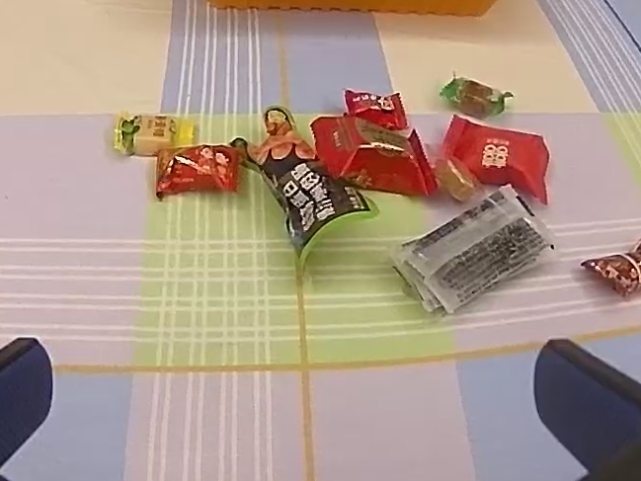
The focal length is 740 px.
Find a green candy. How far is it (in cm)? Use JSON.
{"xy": [474, 96], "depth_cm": 45.4}
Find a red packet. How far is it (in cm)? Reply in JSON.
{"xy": [498, 155], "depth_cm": 40.2}
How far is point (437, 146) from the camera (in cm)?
43.6
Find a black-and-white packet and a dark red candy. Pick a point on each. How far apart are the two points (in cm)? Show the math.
Black-and-white packet: pixel (474, 252), depth ≈ 35.2 cm
Dark red candy: pixel (629, 268), depth ≈ 35.7 cm
Gap across the image ≈ 8.9 cm
Depth gap = 35.7 - 35.2 = 0.5 cm
Distance = √(gap across the image² + depth gap²) = √(8.9² + 0.5²) = 8.9 cm
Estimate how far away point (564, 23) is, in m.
0.554
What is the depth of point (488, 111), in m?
0.452
